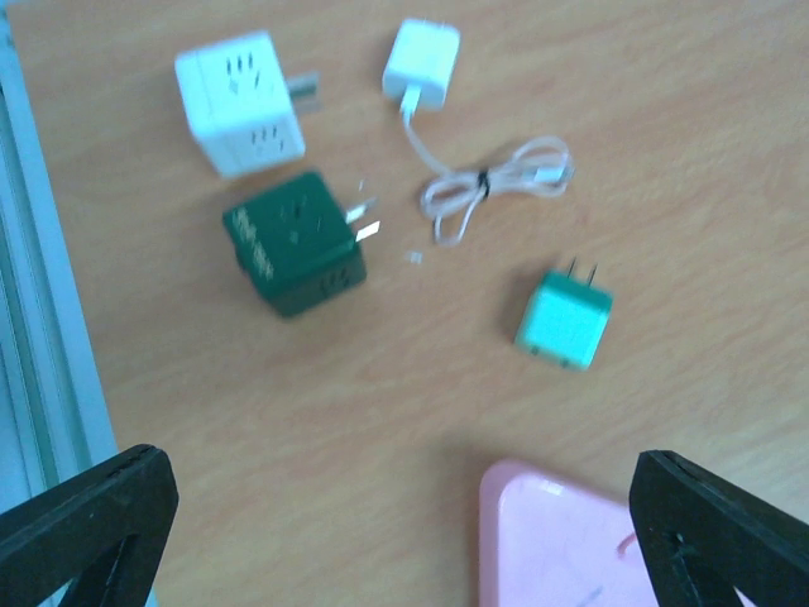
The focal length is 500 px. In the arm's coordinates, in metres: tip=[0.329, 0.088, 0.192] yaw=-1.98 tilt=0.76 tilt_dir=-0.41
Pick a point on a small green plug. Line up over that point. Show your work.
Small green plug: pixel (565, 319)
Spot straight below the gripper: (405, 462)
Error right in the picture ≈ 0.086 m
Error up in the picture ≈ 0.075 m
Picture right, in the arm's axes = (cos(yaw), sin(yaw)) = (cos(-1.98), sin(-1.98)) = (-0.398, -0.917)
Picture up, in the arm's axes = (-sin(yaw), cos(yaw)) = (0.917, -0.398)
Move = error right × picture right + error up × picture up = 0.086 × (-0.398, -0.917) + 0.075 × (0.917, -0.398) = (0.035, -0.109) m
New position = tip + move = (0.329, 0.088) + (0.035, -0.109) = (0.364, -0.021) m
Distance to move = √(0.035² + (-0.109)²) = 0.114 m
Lined up before the move (within 0.02 m)? 0.114 ≥ 0.02, so no
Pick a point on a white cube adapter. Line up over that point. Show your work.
White cube adapter: pixel (240, 101)
Spot straight below the gripper: (405, 462)
Error right in the picture ≈ -0.093 m
Error up in the picture ≈ 0.189 m
Picture right, in the arm's axes = (cos(yaw), sin(yaw)) = (cos(-1.98), sin(-1.98)) = (-0.398, -0.917)
Picture up, in the arm's axes = (-sin(yaw), cos(yaw)) = (0.917, -0.398)
Move = error right × picture right + error up × picture up = -0.093 × (-0.398, -0.917) + 0.189 × (0.917, -0.398) = (0.210, 0.010) m
New position = tip + move = (0.329, 0.088) + (0.210, 0.010) = (0.539, 0.098) m
Distance to move = √(0.210² + 0.010²) = 0.210 m
Lined up before the move (within 0.02 m)? 0.210 ≥ 0.02, so no
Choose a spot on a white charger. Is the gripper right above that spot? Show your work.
White charger: pixel (421, 63)
Spot straight below the gripper: (405, 462)
Error right in the picture ≈ 0.008 m
Error up in the picture ≈ 0.242 m
Picture right, in the arm's axes = (cos(yaw), sin(yaw)) = (cos(-1.98), sin(-1.98)) = (-0.398, -0.917)
Picture up, in the arm's axes = (-sin(yaw), cos(yaw)) = (0.917, -0.398)
Move = error right × picture right + error up × picture up = 0.008 × (-0.398, -0.917) + 0.242 × (0.917, -0.398) = (0.219, -0.104) m
New position = tip + move = (0.329, 0.088) + (0.219, -0.104) = (0.548, -0.016) m
Distance to move = √(0.219² + (-0.104)²) = 0.242 m
Lined up (within 0.02 m)? 0.242 ≥ 0.02, so no
